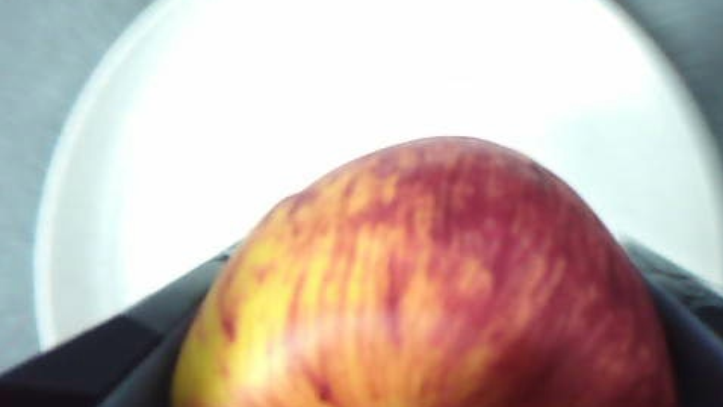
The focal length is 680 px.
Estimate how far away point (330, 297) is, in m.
0.07
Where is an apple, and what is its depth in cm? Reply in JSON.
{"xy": [439, 286], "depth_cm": 7.4}
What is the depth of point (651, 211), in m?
0.20
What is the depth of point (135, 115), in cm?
21.8
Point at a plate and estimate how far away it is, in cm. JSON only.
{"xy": [338, 40], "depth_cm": 21.9}
